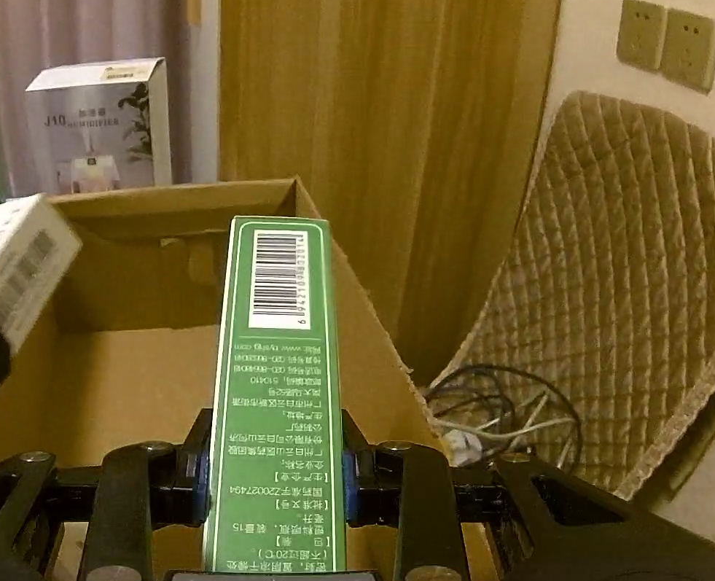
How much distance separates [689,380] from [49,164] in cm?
70.6

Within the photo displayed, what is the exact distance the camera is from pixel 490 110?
785 mm

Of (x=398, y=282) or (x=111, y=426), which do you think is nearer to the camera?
(x=111, y=426)

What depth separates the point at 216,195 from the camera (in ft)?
1.280

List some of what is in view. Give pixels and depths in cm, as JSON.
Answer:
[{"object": "green carton", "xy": [274, 370], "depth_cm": 11.8}, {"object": "cardboard box", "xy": [361, 352], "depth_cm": 28.3}]

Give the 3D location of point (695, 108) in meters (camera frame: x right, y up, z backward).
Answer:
(0.408, 0.208, -0.530)

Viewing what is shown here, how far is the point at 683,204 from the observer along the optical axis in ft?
1.691

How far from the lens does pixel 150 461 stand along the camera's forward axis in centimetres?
8.7

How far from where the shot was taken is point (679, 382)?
50.1cm

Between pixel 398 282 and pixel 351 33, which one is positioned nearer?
pixel 351 33

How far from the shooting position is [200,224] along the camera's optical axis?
0.398 meters

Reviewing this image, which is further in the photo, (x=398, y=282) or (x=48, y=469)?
(x=398, y=282)

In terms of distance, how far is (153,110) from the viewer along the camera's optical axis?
0.494 metres

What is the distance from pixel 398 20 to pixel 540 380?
518mm

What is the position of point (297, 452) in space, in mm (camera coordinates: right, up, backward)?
(-11, -32, -105)

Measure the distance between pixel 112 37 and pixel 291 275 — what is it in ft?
4.595

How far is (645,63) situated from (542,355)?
42.1cm

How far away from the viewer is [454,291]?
0.963 meters
